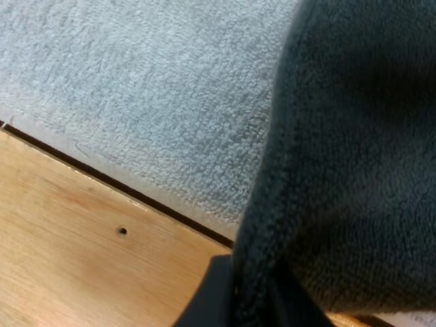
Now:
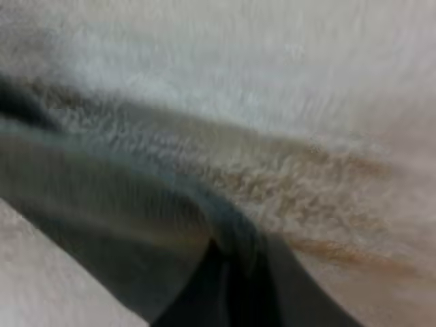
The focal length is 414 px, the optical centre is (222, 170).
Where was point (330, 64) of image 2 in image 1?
out of view
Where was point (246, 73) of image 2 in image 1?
out of view
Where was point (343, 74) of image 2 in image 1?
out of view
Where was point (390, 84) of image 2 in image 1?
out of view
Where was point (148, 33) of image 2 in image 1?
out of view
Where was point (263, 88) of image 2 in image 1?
out of view
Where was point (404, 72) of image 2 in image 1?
out of view
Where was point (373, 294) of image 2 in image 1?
out of view
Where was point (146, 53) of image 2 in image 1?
out of view
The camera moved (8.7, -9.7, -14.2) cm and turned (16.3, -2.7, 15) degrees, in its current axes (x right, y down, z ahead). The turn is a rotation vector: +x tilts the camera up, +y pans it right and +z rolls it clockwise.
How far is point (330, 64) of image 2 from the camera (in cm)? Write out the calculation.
In image 1: out of view, so can't triangulate
Depth by eye: about 31.3 cm
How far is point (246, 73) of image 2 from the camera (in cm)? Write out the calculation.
In image 1: out of view, so can't triangulate
Depth by eye: about 31.3 cm
